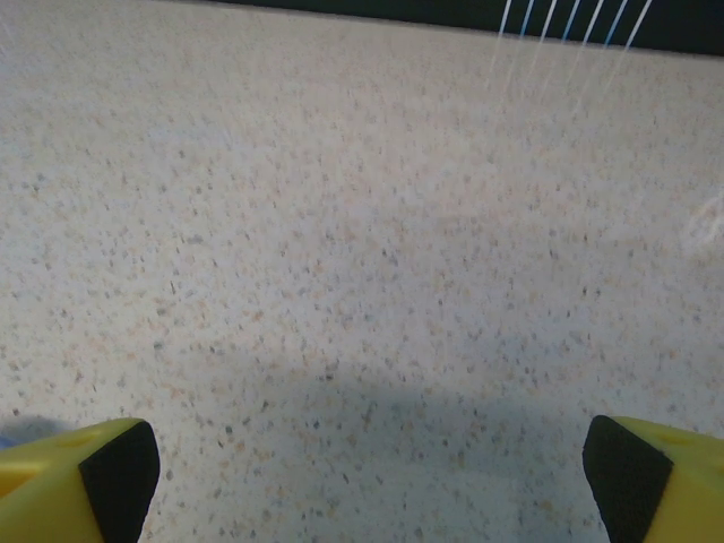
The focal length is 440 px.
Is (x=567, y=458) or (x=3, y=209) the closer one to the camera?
(x=567, y=458)

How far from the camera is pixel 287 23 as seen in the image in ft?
1.270

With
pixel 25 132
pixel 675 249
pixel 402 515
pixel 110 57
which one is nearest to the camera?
pixel 402 515

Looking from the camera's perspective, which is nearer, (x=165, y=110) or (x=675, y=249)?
(x=675, y=249)

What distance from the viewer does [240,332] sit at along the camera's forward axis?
194 millimetres

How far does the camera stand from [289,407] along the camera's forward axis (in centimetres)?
17.4

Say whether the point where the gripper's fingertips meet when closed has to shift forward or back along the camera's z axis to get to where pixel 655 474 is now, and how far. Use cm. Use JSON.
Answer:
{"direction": "back", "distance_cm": 2.2}

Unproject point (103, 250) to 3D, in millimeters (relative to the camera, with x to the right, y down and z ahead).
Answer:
(-130, -13, 219)

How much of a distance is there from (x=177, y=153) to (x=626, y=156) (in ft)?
0.933

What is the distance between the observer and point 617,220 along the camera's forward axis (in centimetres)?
24.7

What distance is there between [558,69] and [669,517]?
0.366 m

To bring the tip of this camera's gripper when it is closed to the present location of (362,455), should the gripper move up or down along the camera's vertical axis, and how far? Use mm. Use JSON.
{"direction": "down", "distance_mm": 32}

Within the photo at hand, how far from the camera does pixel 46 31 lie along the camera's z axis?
0.361 m

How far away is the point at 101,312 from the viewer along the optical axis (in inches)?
7.76

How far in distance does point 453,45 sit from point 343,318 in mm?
286

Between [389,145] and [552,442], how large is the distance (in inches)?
7.62

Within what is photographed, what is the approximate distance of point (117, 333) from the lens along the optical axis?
19.1 centimetres

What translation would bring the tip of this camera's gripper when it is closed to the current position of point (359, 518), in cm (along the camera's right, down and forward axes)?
(-0.3, 4.8, 5.7)

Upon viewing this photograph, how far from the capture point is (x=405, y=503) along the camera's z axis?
0.154m

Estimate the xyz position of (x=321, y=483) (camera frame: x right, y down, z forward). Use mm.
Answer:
(-15, 74, 157)

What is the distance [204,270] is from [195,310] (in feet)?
0.075

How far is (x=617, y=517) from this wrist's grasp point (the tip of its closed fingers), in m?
0.049

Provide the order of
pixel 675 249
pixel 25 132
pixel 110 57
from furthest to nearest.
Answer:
1. pixel 110 57
2. pixel 25 132
3. pixel 675 249

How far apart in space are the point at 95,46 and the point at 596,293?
40.1 centimetres

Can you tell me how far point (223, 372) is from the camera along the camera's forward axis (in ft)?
0.596

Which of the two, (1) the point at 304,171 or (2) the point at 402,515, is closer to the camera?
(2) the point at 402,515

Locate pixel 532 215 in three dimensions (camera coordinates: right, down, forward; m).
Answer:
(0.094, -0.034, 0.247)
